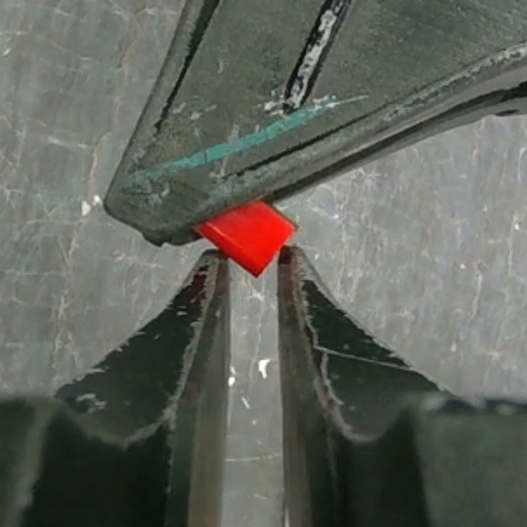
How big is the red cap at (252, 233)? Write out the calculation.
Physical size ≈ 1.2 cm
Edges: (225, 212), (277, 253)
Apparent size = √((277 − 225)² + (253 − 212)²) = 66 px
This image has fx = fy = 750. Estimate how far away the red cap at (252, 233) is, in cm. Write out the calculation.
Distance from the camera = focal length × physical size / apparent size = 750 × 1.2 / 66 = 13.6 cm
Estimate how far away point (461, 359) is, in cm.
55.2
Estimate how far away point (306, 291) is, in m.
0.12
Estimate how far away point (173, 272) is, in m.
0.40
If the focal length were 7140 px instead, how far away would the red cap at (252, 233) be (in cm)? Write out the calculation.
Distance from the camera = focal length × physical size / apparent size = 7140 × 1.2 / 66 = 129.8 cm
